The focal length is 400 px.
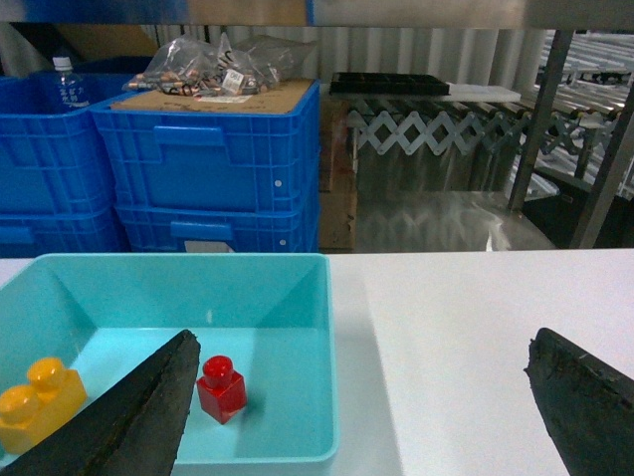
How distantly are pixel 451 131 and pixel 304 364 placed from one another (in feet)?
4.287

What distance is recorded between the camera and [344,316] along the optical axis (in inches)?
19.88

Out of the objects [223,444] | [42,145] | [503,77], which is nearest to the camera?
[223,444]

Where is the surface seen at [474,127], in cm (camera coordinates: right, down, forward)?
(59.2, -41.4, 150.6)

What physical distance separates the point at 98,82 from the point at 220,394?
87.4 centimetres

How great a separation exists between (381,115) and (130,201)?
1.041 metres

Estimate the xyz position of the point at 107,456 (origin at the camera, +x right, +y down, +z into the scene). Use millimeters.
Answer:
(-34, 35, 64)

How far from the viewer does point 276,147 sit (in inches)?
23.90

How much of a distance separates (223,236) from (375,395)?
1.246ft

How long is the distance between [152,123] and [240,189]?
0.160 metres

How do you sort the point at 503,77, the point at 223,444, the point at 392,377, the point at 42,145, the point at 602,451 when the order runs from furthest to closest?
the point at 503,77, the point at 42,145, the point at 392,377, the point at 223,444, the point at 602,451

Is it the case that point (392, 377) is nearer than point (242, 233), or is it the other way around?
point (392, 377)

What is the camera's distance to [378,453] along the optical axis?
345 mm

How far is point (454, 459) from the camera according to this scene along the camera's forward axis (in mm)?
342

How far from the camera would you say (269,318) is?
469mm

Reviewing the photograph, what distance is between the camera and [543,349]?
0.094m

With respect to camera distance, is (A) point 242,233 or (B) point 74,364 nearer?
(B) point 74,364

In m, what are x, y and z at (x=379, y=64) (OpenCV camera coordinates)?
(0.307, -0.854, 1.979)

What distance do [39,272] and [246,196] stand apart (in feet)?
1.003

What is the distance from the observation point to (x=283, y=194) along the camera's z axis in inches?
25.35

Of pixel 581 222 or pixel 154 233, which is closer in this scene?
pixel 154 233

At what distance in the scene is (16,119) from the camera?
1.872 ft

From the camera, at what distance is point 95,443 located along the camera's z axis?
0.211ft
